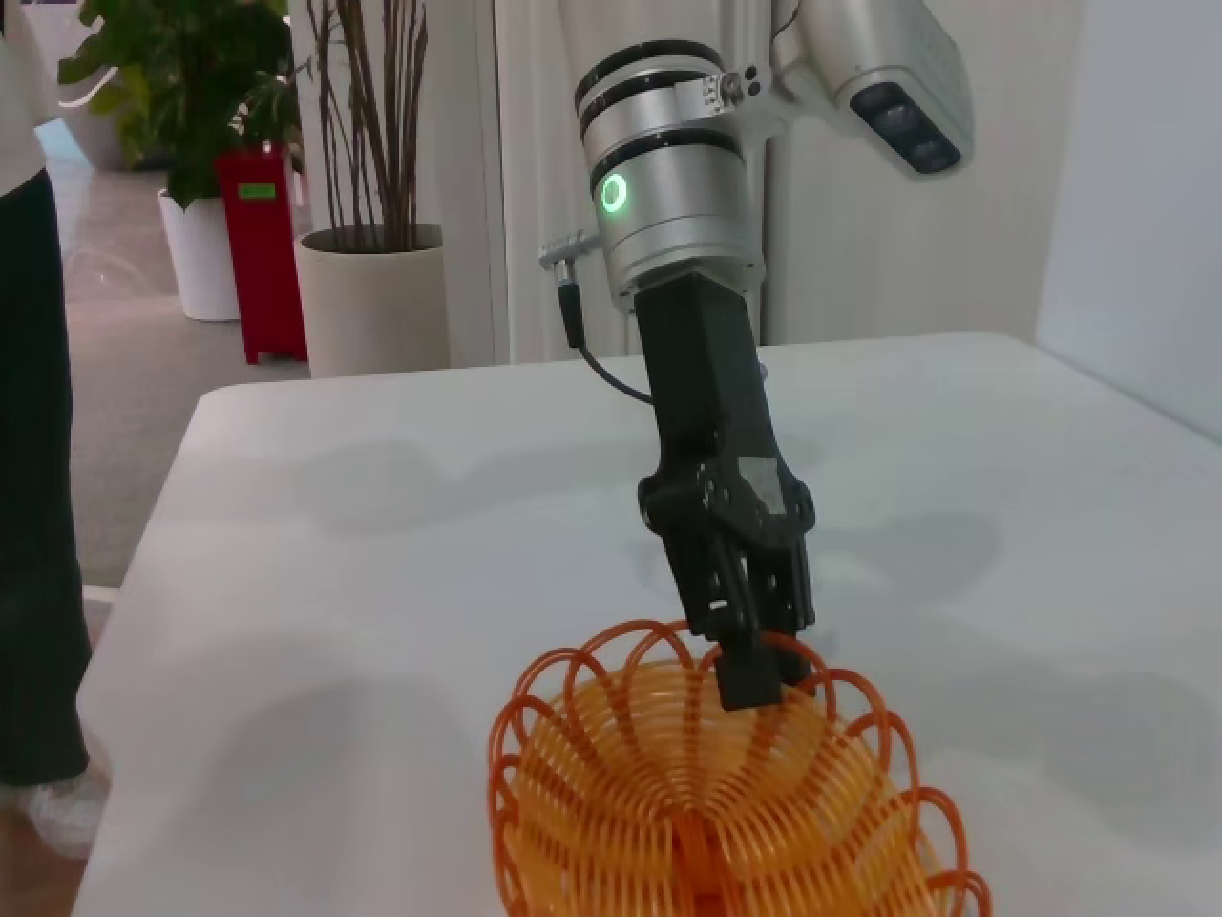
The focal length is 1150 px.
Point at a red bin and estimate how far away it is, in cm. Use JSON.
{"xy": [264, 237], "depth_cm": 305.9}
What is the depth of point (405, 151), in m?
2.325
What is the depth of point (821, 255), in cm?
137.7
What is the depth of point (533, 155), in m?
1.659
